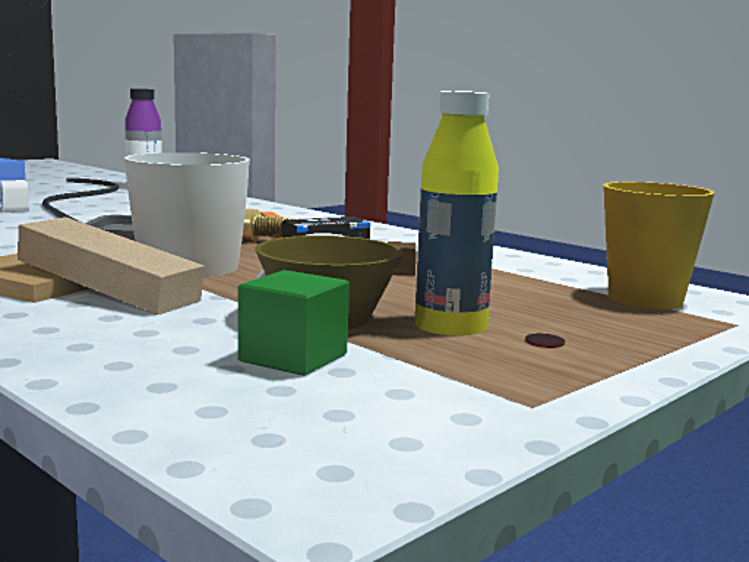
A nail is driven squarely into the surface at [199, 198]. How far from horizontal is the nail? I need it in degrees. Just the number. 5
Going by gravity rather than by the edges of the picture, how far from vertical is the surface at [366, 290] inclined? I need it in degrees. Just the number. 25
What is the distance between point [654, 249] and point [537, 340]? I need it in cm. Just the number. 13.5
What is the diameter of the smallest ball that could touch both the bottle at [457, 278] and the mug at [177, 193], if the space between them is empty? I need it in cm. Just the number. 17.3
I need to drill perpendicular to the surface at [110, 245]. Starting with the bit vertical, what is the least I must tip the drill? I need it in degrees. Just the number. 8
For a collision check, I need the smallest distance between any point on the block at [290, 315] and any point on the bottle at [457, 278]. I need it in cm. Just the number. 7.1
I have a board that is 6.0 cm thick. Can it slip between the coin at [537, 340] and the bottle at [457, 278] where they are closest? No
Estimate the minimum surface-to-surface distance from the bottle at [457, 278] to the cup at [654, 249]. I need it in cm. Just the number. 11.2
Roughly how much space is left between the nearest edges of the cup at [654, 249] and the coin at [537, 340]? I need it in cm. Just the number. 11.1
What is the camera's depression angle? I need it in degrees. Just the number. 13
